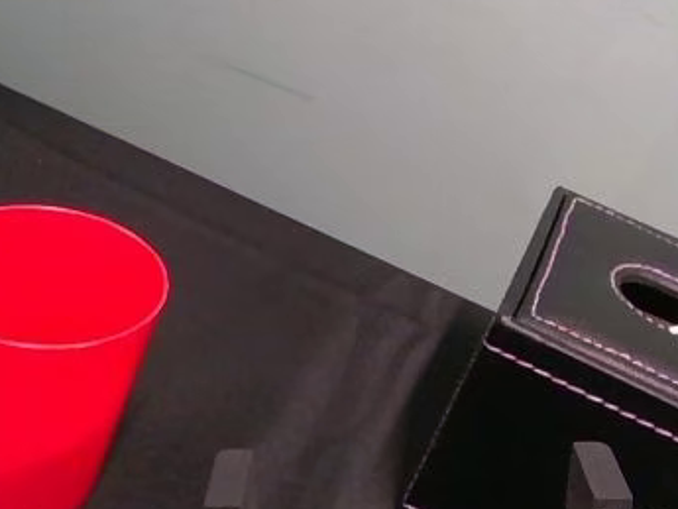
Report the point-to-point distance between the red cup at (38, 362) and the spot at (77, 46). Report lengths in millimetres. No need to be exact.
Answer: 665 millimetres
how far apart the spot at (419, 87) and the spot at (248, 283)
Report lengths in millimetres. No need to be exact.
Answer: 363 millimetres
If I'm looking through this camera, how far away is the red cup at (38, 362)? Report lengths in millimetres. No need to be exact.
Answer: 184 millimetres
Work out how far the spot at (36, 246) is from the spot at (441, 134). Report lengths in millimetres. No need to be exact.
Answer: 499 millimetres
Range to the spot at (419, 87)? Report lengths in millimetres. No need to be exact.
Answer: 677 millimetres
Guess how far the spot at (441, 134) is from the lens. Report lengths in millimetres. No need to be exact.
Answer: 688 millimetres
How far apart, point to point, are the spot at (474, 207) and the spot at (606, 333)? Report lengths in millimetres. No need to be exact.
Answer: 478 millimetres
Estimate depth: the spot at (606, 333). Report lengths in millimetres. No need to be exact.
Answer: 235 millimetres
